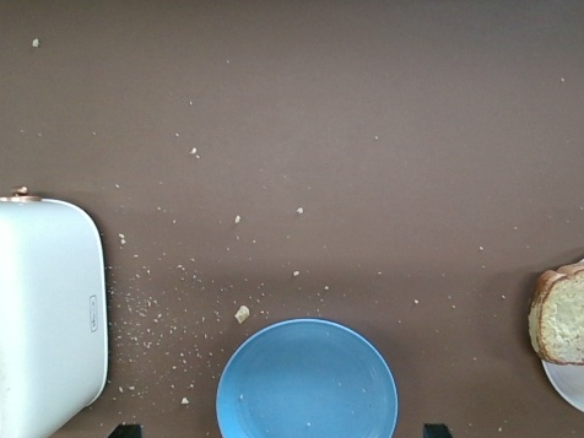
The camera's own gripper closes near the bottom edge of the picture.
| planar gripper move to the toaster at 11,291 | Left 8.8 in / up 0.6 in |
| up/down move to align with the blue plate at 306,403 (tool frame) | Down 5.4 in |
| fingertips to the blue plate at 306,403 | 15.2 in |
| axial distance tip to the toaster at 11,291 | 7.9 in |
